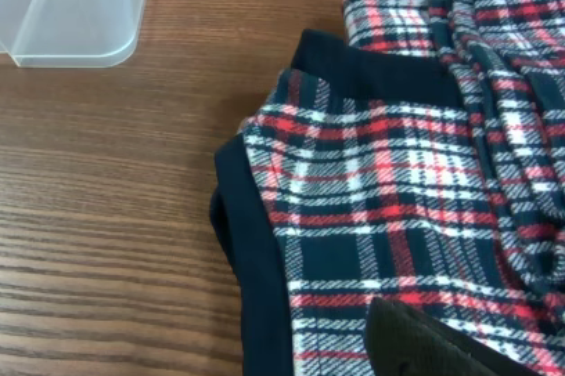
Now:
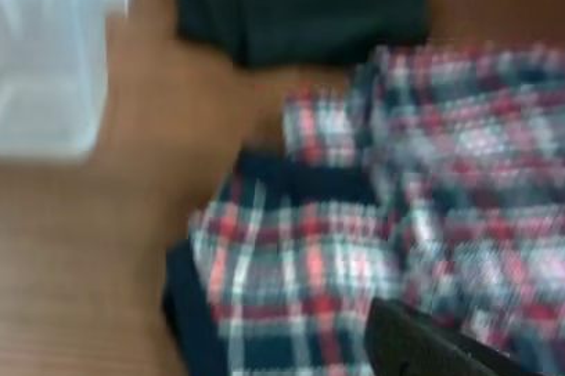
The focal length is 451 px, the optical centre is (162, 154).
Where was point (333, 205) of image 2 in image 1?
[404, 108]
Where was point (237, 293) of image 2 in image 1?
[294, 201]
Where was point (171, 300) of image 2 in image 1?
[222, 210]
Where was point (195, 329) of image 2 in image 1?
[249, 238]
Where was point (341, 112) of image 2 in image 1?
[413, 9]
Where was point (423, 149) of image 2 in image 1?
[514, 46]
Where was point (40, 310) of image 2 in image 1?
[83, 220]
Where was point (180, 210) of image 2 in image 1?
[230, 117]
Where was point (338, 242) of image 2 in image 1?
[411, 147]
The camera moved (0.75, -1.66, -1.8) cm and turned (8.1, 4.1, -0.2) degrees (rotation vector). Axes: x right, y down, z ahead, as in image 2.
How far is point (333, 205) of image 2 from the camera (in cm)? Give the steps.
In image 1: (404, 108)
Lens distortion: small
With the camera's turn undone = (404, 108) rotated by (-8.1, -4.1, 0.2) degrees = (363, 173)
Parallax in y = 173 − 205 = -32 px
Pixels from centre = 173 − 154 = 19 px
Depth = (focal length × move down − pixels from centre × move ahead) / parallax = (451 × (-1.66) − 19 × (-1.8)) / (-32) = (-748.66 − (-34.2)) / (-32) = -714.46 / (-32) = 22.3 cm
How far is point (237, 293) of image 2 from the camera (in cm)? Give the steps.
In image 1: (294, 201)
Lens distortion: small
With the camera's turn undone = (294, 201) rotated by (-8.1, -4.1, 0.2) degrees = (262, 266)
Parallax in y = 266 − 293 = -27 px
Pixels from centre = 266 − 154 = 112 px
Depth = (focal length × move down − pixels from centre × move ahead) / parallax = (451 × (-1.66) − 112 × (-1.8)) / (-27) = (-748.66 − (-201.6)) / (-27) = -547.06 / (-27) = 20.3 cm
